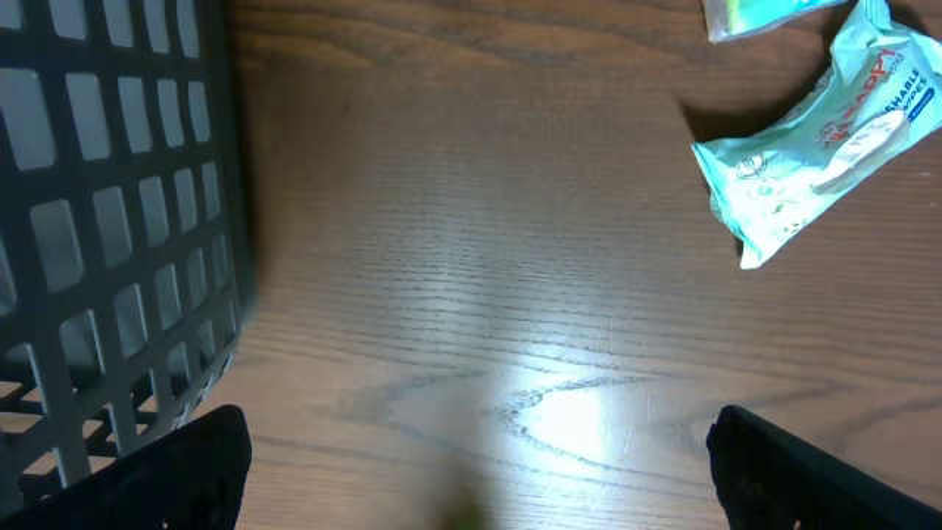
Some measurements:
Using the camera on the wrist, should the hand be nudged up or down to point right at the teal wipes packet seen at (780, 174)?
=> up
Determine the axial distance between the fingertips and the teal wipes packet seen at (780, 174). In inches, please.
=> 5.5 inches
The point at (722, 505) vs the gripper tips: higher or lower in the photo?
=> lower
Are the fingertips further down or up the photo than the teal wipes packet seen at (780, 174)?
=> down
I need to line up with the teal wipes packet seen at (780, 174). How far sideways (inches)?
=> 5.5 inches right
